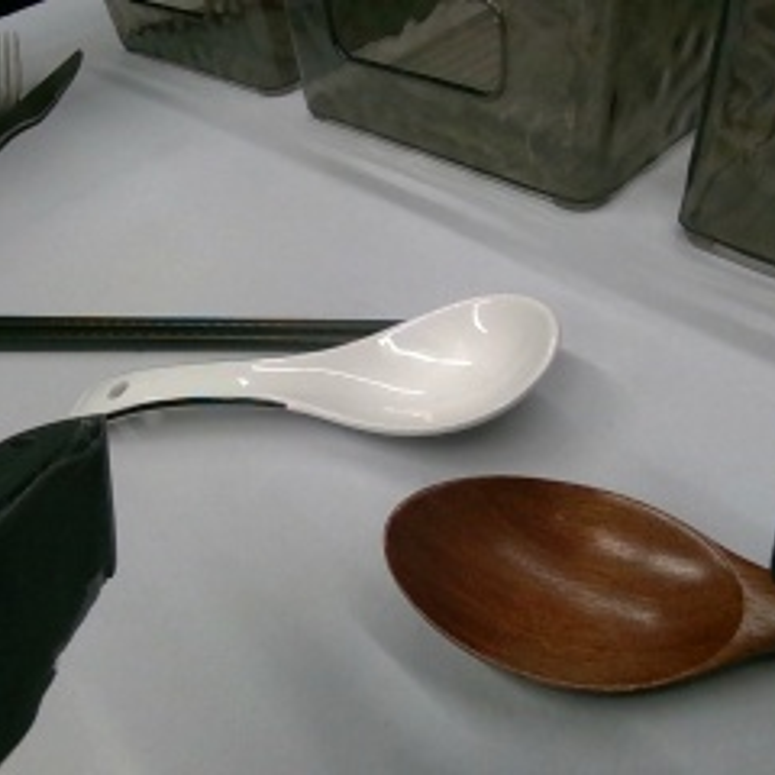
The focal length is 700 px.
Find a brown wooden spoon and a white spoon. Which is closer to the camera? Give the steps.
Brown wooden spoon: pixel (569, 582), depth: about 13.1 cm
White spoon: pixel (421, 379), depth: about 17.3 cm
Comparison: 13.1 < 17.3
Closer to the camera: brown wooden spoon
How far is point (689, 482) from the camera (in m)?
0.153
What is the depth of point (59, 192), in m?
0.299
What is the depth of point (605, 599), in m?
0.129
